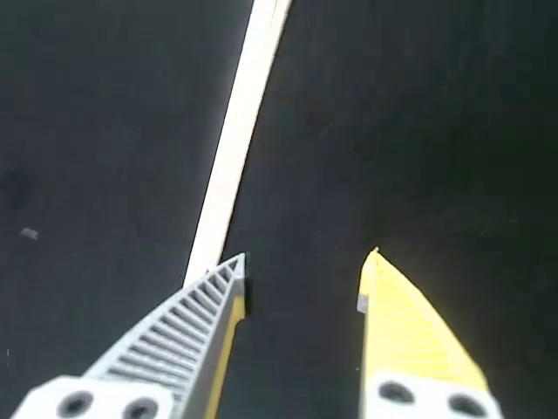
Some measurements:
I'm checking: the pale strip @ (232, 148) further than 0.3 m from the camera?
No
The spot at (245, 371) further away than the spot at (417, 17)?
Yes
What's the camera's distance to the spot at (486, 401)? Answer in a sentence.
I'd say 0.072 m.
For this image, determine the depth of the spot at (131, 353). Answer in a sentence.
I'd say 0.087 m.
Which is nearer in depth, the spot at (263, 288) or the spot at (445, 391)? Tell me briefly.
The spot at (445, 391).
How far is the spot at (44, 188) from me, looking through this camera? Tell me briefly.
0.237 m, roughly.
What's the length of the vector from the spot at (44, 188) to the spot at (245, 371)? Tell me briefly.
Best guess: 0.160 m.
